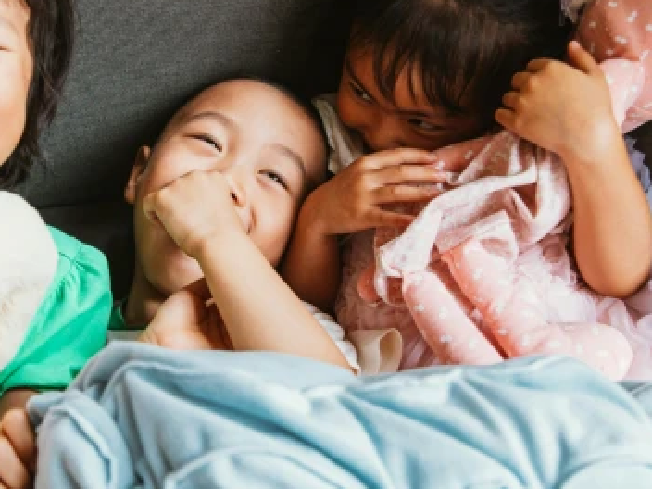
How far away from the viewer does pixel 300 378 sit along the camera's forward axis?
0.65 meters

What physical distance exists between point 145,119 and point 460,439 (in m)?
0.68

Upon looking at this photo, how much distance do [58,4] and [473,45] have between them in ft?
1.50

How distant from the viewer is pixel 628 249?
952mm

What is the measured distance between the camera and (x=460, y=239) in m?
0.96

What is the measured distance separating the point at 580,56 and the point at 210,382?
0.54 meters

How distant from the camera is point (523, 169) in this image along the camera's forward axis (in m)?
0.97

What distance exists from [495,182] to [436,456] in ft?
1.40

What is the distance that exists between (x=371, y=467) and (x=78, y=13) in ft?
2.24

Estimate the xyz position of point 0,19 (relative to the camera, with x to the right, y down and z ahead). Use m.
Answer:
(-0.33, -0.23, 0.92)

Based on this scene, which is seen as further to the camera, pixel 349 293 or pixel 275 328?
pixel 349 293

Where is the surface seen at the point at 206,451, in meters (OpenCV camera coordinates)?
(-0.08, 0.13, 0.60)

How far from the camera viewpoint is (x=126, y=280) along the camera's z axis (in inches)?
47.8

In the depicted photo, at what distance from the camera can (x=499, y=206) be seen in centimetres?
98

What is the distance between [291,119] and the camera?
1.08 metres

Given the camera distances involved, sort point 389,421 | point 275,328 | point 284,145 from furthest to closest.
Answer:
point 284,145 → point 275,328 → point 389,421

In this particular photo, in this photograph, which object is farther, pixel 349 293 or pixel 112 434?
pixel 349 293

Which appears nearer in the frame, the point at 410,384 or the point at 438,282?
the point at 410,384

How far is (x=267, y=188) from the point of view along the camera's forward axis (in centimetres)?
105

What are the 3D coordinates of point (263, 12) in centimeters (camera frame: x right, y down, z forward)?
(-7, -27, 109)

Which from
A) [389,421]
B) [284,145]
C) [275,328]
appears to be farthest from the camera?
[284,145]

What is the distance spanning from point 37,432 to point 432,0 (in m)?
0.59

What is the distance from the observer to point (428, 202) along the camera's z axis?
3.20ft
